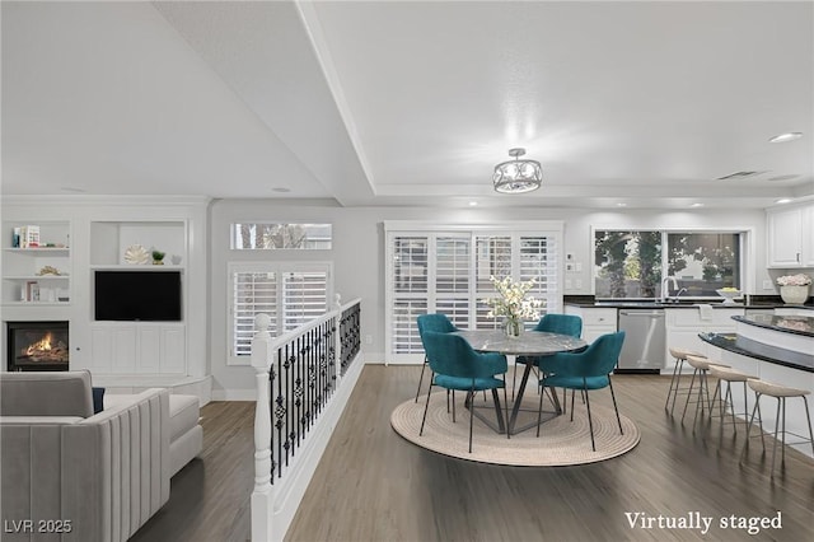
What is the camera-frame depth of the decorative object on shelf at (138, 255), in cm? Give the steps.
Edges: (123, 254), (150, 254)
True size parallel to the image plane ≈ 37.6 cm
Size in the image = 150 - 123 = 27 px
Focal length ≈ 390 px
Depth = focal length * true size / size in the image = 390 * 37.6 / 27 = 543.1 cm
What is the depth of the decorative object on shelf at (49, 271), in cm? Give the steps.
Edges: (36, 274), (61, 274)
True size parallel to the image plane ≈ 34.4 cm
Size in the image = 61 - 36 = 25 px
Depth = focal length * true size / size in the image = 390 * 34.4 / 25 = 536.6 cm
